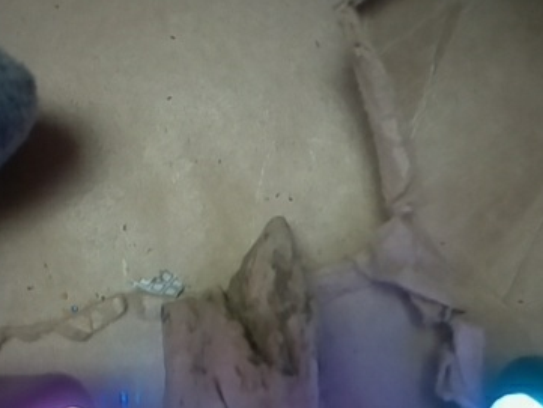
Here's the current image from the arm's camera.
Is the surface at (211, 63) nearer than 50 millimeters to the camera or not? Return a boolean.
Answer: False
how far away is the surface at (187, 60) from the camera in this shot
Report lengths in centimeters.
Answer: About 7 centimeters.
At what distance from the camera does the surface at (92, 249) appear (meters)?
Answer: About 0.07 meters.
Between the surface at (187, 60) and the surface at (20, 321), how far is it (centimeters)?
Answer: About 4 centimeters.
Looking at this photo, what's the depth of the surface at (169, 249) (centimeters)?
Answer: About 7 centimeters.
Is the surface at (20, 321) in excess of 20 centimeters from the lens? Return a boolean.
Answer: False
